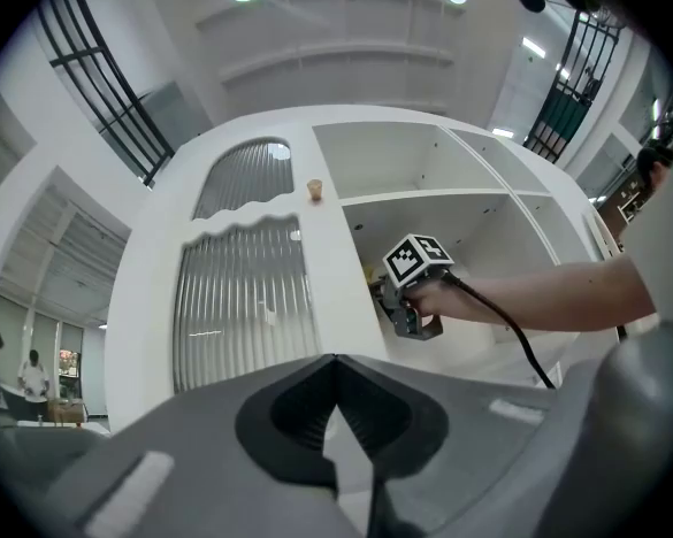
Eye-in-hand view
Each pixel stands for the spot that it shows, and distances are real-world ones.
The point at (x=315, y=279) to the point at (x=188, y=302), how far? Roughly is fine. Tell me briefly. Straight line: 17cm.
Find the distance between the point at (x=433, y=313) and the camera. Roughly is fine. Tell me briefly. It's roughly 26cm from the lens.
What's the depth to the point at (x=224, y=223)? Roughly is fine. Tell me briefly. 21cm or so.
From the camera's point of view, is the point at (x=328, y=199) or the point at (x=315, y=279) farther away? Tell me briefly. Farther: the point at (x=328, y=199)
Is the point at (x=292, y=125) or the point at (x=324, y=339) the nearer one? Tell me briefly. The point at (x=324, y=339) is nearer.
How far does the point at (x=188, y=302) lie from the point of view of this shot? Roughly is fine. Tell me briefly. The point at (x=188, y=302) sits about 17cm away.
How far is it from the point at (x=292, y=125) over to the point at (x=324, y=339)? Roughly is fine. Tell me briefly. I get 47cm.
